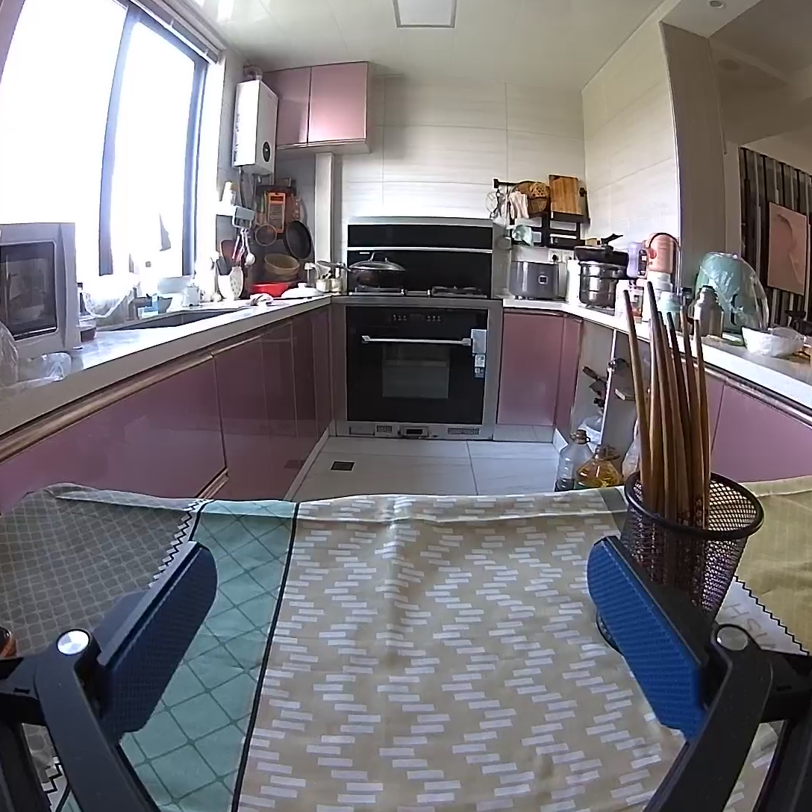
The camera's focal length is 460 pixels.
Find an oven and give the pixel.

421,370

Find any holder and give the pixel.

693,549

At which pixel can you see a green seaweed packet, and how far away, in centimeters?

The camera can't see the green seaweed packet from here.

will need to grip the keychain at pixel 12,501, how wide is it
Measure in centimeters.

I can't find the keychain in this picture.

